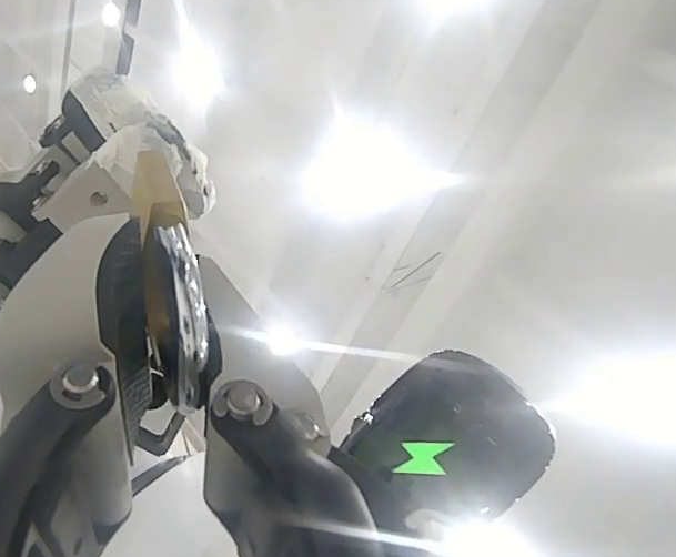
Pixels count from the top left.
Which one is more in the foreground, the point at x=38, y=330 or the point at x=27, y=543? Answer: The point at x=27, y=543.
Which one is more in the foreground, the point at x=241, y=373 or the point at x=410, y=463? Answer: The point at x=241, y=373.
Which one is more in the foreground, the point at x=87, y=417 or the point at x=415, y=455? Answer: The point at x=87, y=417.
